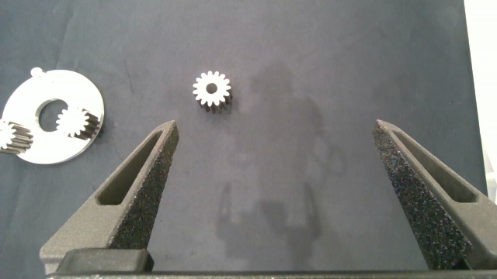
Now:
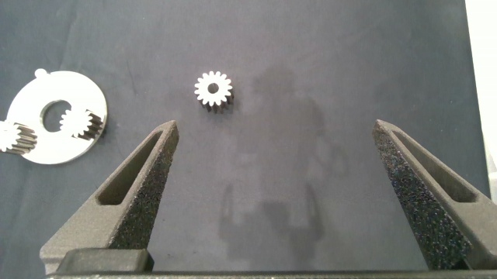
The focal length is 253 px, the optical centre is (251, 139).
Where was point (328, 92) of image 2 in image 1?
[327, 93]
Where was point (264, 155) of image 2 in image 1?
[262, 156]
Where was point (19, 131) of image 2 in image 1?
[14, 130]
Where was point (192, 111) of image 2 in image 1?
[191, 111]
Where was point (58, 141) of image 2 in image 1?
[54, 140]
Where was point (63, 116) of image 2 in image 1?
[59, 116]
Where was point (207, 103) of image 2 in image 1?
[206, 103]
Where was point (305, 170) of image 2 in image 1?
[304, 171]
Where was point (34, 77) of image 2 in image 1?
[30, 76]
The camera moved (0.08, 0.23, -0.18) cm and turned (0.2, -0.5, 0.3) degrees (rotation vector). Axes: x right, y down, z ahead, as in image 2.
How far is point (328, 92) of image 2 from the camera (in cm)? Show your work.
Match in image 1: (327, 93)
Lens distortion: small
Without the rotation = (327, 93) rotated by (-0.2, 0.5, -0.3) degrees = (329, 93)
Parallax in x = 329 − 328 = 1 px, too small to triangulate
Depth ≈ 36.7 cm
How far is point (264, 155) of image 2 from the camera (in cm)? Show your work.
Match in image 1: (262, 156)
Lens distortion: small
Without the rotation = (262, 156) rotated by (-0.2, 0.5, -0.3) degrees = (264, 157)
Parallax in y = 157 − 155 = 2 px, too small to triangulate
Depth ≈ 35.0 cm
